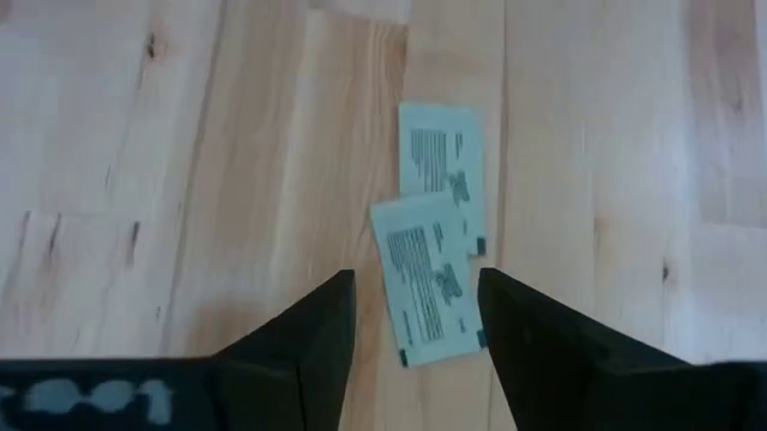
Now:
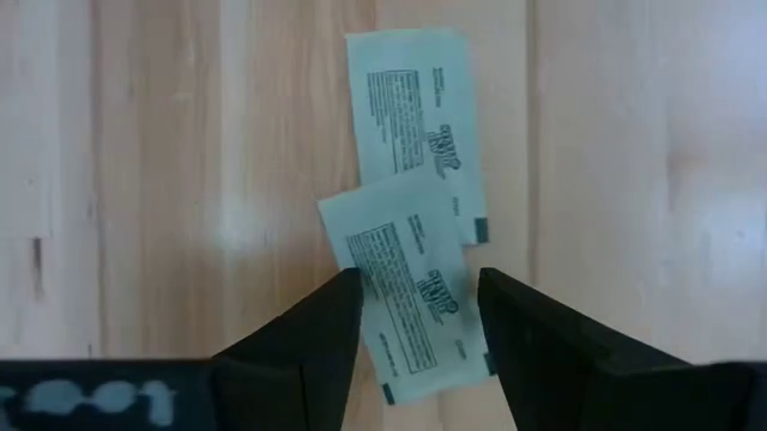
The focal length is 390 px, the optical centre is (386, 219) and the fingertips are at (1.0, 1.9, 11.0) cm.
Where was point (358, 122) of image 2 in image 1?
[402, 160]
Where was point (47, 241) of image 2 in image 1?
[144, 225]
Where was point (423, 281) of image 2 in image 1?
[439, 270]
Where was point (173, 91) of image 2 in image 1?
[258, 131]
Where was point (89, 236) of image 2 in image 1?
[176, 225]
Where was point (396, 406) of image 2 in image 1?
[408, 368]
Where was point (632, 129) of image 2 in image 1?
[577, 194]
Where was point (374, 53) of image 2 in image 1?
[418, 116]
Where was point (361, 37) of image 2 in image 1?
[409, 106]
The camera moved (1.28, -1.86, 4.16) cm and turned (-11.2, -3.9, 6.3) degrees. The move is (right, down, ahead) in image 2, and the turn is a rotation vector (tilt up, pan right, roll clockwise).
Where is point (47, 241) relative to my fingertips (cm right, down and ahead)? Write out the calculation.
Same point in image 1: (144, 225)
Lens distortion: small
Without the rotation = (144, 225) rotated by (11.2, 3.9, -6.3) degrees = (175, 174)
Disparity in x = 175 - 47 = 128 px
Pixels from centre = 175 - 386 = -211 px
Depth = (focal length × move right - pixels from centre × move ahead) / disparity = (390 × 1.28 - (-211) × 4.16) / 128 = (499.2 - (-877.76)) / 128 = 1376.96 / 128 = 10.8 cm
Right of the camera = (x - centre x) × depth / focal length = (47 - 386) × 10.8 / 390 = -9.4 cm
Down from the camera = (y - centre y) × depth / focal length = (241 - 219) × 10.8 / 390 = 0.6 cm
Offset = (right, down, depth) - fingertips = (-9.4, 0.6, 10.8) - (1.0, 1.9, 11.0) = (-10.4, -1.3, -0.2) cm
Between the fingers? no
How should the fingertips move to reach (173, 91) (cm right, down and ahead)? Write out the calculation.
Same point in image 1: (258, 131)
Lens distortion: small
Without the rotation = (258, 131) rotated by (11.2, 3.9, -6.3) degrees = (266, 63)
Disparity in x = 266 - 173 = 93 px
Pixels from centre = 266 - 386 = -120 px
Depth = (focal length × move right - pixels from centre × move ahead) / disparity = (390 × 1.28 - (-120) × 4.16) / 93 = (499.2 - (-499.2)) / 93 = 998.4 / 93 = 10.7 cm
Right of the camera = (x - centre x) × depth / focal length = (173 - 386) × 10.7 / 390 = -5.8 cm
Down from the camera = (y - centre y) × depth / focal length = (91 - 219) × 10.7 / 390 = -3.5 cm
Offset = (right, down, depth) - fingertips = (-5.8, -3.5, 10.7) - (1.0, 1.9, 11.0) = (-6.8, -5.4, -0.3) cm
Between the fingers? no
